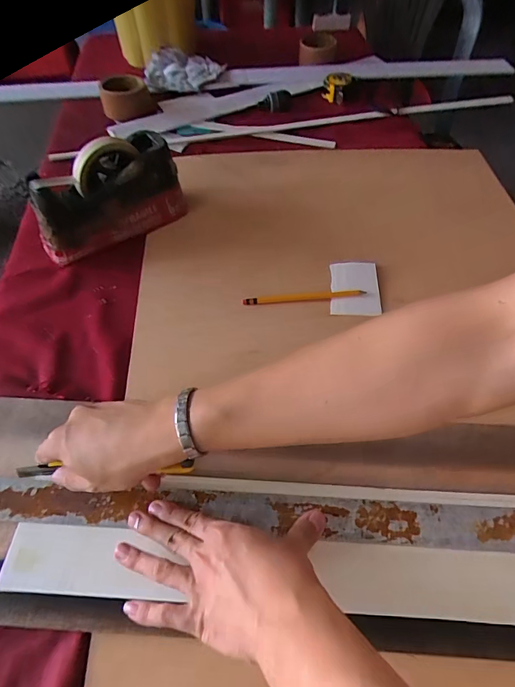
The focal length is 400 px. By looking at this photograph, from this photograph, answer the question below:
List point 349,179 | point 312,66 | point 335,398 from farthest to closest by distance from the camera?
point 312,66 → point 349,179 → point 335,398

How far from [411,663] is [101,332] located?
1.488ft

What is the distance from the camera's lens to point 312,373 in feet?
0.884

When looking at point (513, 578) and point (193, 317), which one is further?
point (193, 317)

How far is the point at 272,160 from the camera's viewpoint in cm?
69.0

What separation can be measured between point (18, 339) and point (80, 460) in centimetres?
25.5

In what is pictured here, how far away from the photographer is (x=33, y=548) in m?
0.356

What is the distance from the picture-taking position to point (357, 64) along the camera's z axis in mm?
884

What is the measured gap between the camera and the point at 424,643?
320 millimetres

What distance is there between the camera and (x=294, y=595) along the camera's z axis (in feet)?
0.783

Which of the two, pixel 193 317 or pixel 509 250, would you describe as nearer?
pixel 193 317

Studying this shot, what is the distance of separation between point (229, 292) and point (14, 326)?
0.270 meters

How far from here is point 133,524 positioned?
1.165 feet

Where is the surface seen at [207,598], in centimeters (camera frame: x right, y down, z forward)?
(-3.4, 17.6, 27.9)

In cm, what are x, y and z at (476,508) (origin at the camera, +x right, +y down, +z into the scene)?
(20.0, 15.1, 37.0)

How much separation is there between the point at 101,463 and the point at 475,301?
280 mm

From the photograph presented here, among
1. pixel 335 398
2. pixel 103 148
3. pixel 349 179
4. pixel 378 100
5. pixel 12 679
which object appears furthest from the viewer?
pixel 378 100

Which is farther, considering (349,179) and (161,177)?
(349,179)

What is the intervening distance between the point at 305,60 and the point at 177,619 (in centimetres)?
106.1

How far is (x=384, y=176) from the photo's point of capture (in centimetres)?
73.9

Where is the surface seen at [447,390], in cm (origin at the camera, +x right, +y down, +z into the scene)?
(11.6, 2.9, 24.7)

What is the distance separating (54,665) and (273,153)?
731mm

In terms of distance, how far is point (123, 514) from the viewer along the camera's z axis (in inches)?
14.41
